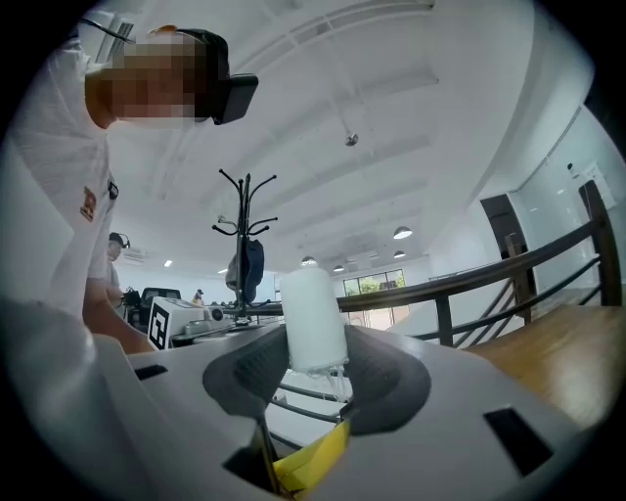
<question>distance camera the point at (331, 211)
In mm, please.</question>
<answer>About 5475 millimetres from the camera.</answer>
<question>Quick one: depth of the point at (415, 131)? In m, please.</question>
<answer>It's roughly 2.504 metres from the lens.</answer>
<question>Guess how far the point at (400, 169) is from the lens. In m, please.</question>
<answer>That's 3.669 metres.</answer>
